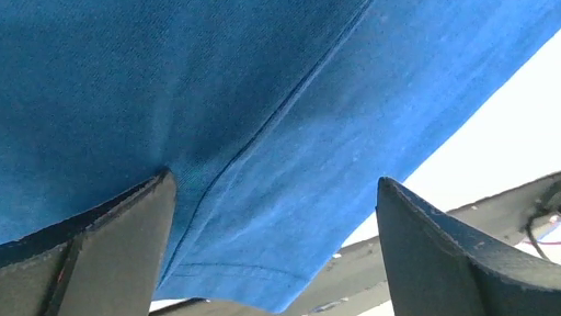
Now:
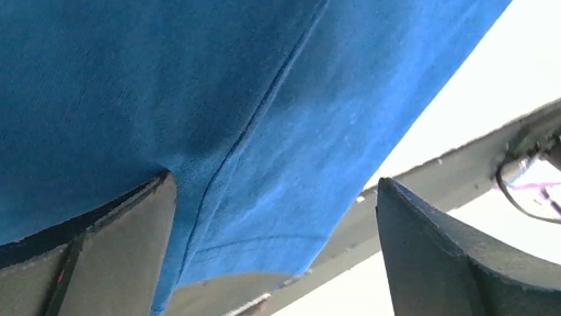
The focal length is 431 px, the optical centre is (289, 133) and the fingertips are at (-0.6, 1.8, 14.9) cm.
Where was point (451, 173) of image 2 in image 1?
[484, 221]
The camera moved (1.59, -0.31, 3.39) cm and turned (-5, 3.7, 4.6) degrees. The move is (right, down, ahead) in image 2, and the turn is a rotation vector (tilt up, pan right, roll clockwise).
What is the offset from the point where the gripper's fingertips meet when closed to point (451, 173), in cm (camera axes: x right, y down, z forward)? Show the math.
Match in image 1: (484, 221)
Lens distortion: small
With the camera's turn undone = (484, 221) rotated by (5, -3.7, -4.6) degrees = (454, 167)
Parallax in y = 167 − 173 = -6 px, too small to triangulate
Depth ≈ 34.7 cm
Right of the camera ≈ 13.2 cm
Down from the camera ≈ 3.3 cm
From the fingertips = (right, down, depth) − fingertips = (13.2, 3.3, 34.7) − (-0.6, 1.8, 14.9) = (13.8, 1.5, 19.8) cm
Between the fingers? no
